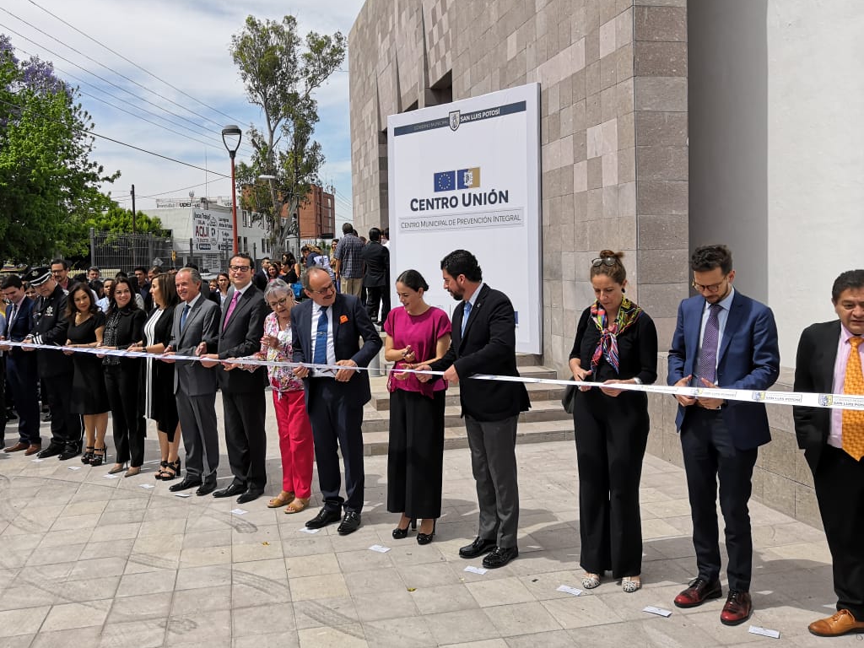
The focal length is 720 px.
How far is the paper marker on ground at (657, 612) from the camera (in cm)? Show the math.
Opposite edges: (643, 607), (671, 615)
Physical size ≈ 15.1 cm
Size in the image = sqrt((671 - 643)^2 + (615 - 607)^2) = 29 px
Depth = focal length * physical size / size in the image = 720 * 15.1 / 29 = 374.9 cm
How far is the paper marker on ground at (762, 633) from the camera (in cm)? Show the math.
Opposite edges: (748, 628), (780, 635)
Physical size ≈ 16.1 cm
Size in the image = sqrt((780 - 748)^2 + (635 - 628)^2) = 33 px
Depth = focal length * physical size / size in the image = 720 * 16.1 / 33 = 351.3 cm
